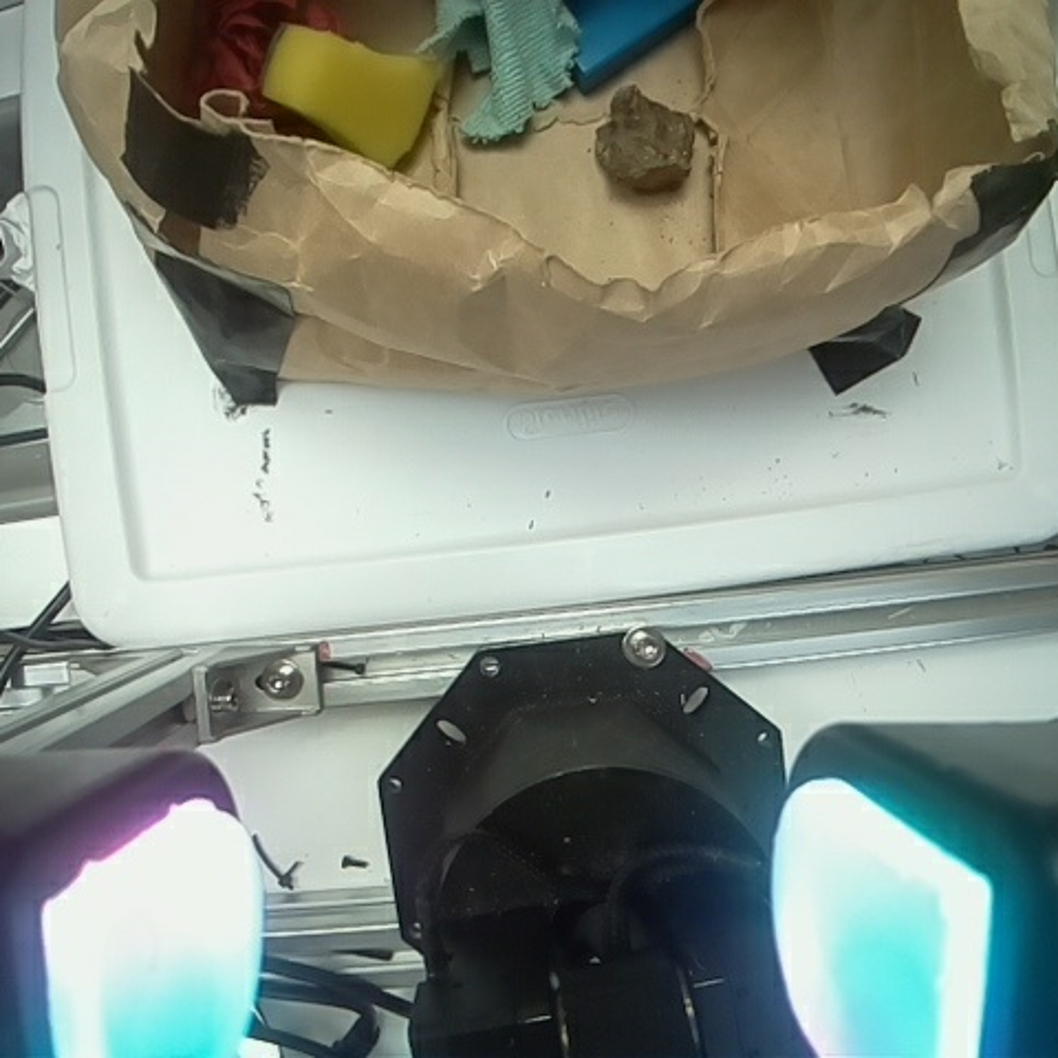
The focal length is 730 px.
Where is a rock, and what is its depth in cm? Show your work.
Location: (649, 137)
Edges: (604, 123), (688, 171)
Apparent span = √((688 − 604)² + (171 − 123)²) = 97 px
True span ≈ 3.6 cm
Depth = focal length × true span ÷ apparent span = 730 × 3.6 ÷ 97 = 27.1 cm
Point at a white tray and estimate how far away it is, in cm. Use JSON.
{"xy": [549, 497], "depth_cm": 28.9}
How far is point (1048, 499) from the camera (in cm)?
28.1
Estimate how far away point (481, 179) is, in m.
0.287
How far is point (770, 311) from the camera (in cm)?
16.4
